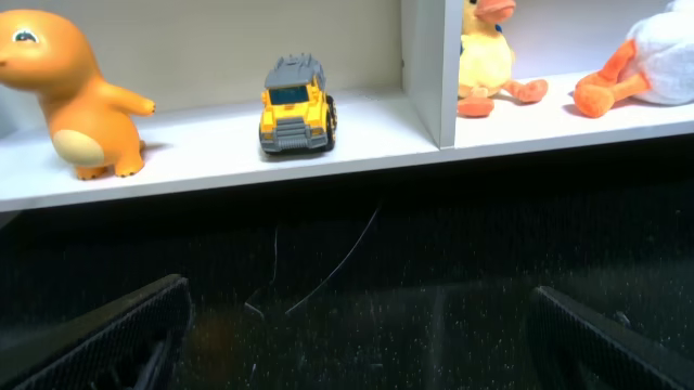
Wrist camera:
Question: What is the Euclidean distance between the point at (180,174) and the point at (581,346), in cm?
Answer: approximately 31.9 cm

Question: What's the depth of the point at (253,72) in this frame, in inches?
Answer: approximately 17.6 in

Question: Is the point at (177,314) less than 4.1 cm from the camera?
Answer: no

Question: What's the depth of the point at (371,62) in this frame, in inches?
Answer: approximately 17.5 in

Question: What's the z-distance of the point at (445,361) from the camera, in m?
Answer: approximately 0.235 m

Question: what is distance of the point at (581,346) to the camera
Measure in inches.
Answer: approximately 2.9 in

